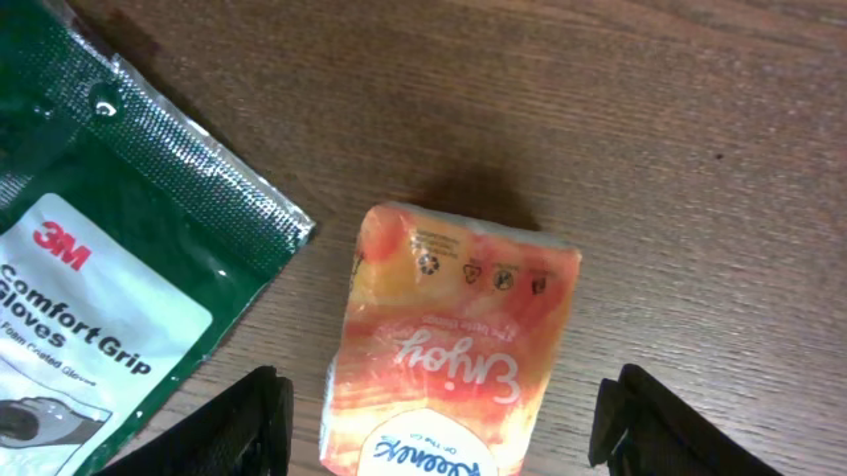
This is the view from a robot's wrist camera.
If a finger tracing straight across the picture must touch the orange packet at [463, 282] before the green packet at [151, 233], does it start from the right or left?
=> right
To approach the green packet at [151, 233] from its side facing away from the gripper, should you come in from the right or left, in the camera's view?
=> left
